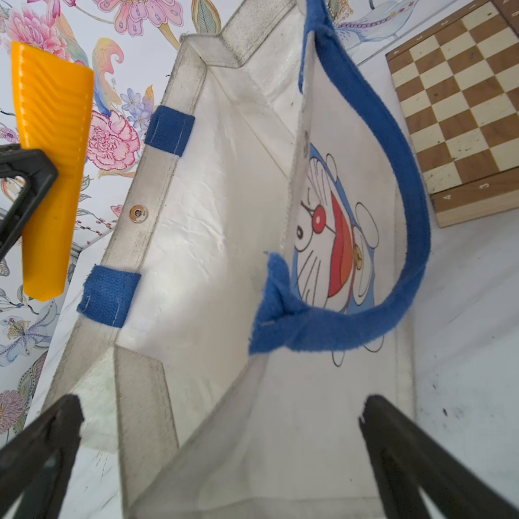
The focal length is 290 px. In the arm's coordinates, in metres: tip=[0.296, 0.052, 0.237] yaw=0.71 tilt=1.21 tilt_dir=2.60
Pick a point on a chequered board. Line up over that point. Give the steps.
Chequered board: pixel (490, 117)
Going straight down, the gripper lands at: (398, 453)
Gap right in the picture ≈ 0.160 m
Gap up in the picture ≈ 0.233 m
Picture right, in the arm's axes = (cos(yaw), sin(yaw)) = (cos(0.71), sin(0.71)) = (0.758, 0.652)
Picture up, in the arm's axes = (-sin(yaw), cos(yaw)) = (-0.652, 0.758)
Move = gap right · picture right + gap up · picture up = 0.160 · (0.758, 0.652) + 0.233 · (-0.652, 0.758) = (-0.031, 0.281) m
Goal = tip + move = (0.296, 0.052) + (-0.031, 0.281) = (0.265, 0.333) m
Length of the move = √((-0.031)² + 0.281²) = 0.283 m
Lined up before moving (within 0.02 m)? 0.283 ≥ 0.02, so no
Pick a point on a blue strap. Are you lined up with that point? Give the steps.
Blue strap: pixel (170, 125)
Going straight down, the gripper lands at: (398, 453)
Gap right in the picture ≈ -0.064 m
Gap up in the picture ≈ 0.221 m
Picture right, in the arm's axes = (cos(yaw), sin(yaw)) = (cos(0.71), sin(0.71)) = (0.758, 0.652)
Picture up, in the arm's axes = (-sin(yaw), cos(yaw)) = (-0.652, 0.758)
Move = gap right · picture right + gap up · picture up = -0.064 · (0.758, 0.652) + 0.221 · (-0.652, 0.758) = (-0.193, 0.126) m
Goal = tip + move = (0.296, 0.052) + (-0.193, 0.126) = (0.103, 0.178) m
Length of the move = √((-0.193)² + 0.126²) = 0.230 m
Lined up (within 0.02 m)? 0.230 ≥ 0.02, so no
